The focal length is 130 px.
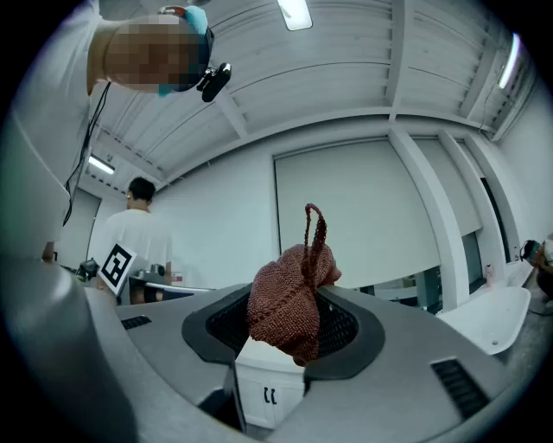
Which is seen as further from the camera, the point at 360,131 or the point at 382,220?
the point at 360,131

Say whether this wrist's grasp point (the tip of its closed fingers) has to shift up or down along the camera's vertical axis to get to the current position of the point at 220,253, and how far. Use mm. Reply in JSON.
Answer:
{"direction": "down", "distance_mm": 265}

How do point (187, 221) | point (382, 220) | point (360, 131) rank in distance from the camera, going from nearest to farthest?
1. point (382, 220)
2. point (360, 131)
3. point (187, 221)

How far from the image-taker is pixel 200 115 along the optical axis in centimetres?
114.4

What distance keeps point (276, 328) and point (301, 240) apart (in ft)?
3.712

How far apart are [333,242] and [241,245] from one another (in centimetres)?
82.2

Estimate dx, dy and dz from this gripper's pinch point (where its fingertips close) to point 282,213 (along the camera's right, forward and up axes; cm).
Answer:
(2.1, 121.4, 12.5)

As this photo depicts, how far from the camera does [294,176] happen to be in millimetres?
1420

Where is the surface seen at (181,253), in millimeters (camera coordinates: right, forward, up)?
(-1228, 1355, -413)

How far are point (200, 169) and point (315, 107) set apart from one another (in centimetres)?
181.2

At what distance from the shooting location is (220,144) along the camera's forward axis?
1.508 metres

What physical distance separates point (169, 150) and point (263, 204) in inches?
69.27

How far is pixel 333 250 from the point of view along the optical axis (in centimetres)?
106.4

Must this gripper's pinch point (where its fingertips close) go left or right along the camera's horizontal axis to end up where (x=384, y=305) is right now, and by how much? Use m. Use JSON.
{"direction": "right", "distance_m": 0.068}

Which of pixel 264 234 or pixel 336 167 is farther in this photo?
pixel 336 167

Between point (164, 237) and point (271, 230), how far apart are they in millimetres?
1738

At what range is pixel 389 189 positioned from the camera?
106.9 centimetres

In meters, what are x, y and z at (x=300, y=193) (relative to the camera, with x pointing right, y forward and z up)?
(0.203, 1.331, 0.281)

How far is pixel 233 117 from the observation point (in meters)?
1.158

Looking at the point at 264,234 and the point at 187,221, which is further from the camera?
the point at 187,221

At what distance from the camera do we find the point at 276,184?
1.454 meters

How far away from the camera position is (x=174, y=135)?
50.20 inches

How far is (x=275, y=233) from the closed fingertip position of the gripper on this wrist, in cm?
108.7

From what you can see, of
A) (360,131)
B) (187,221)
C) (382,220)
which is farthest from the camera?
(187,221)

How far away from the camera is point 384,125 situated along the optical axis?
1101mm

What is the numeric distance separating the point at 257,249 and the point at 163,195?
234.1 centimetres

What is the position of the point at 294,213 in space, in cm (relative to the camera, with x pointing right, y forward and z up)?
(13.3, 128.1, 7.0)
